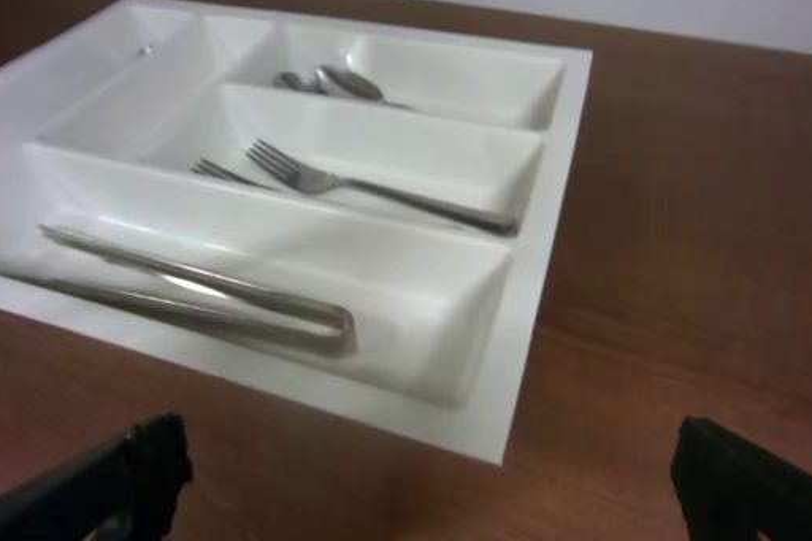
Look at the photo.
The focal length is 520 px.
[request] how much do we shift the wrist sideways to center the fingers on the metal utensil at <295, 305>
(Unit: inches)
[reply] left: 2.8
[request] In gripper-forward terms, how far away is the metal utensil at <295, 305> from the tips in inches?
[reply] 6.9
[request] In which lateral direction, left or right, does the fork at <295, 175> sit relative to the gripper?
[reply] left
[request] If the gripper moves 19 inches in the direction it points, is it still short of the fork at <295, 175>, or not? Return a boolean.
[reply] False
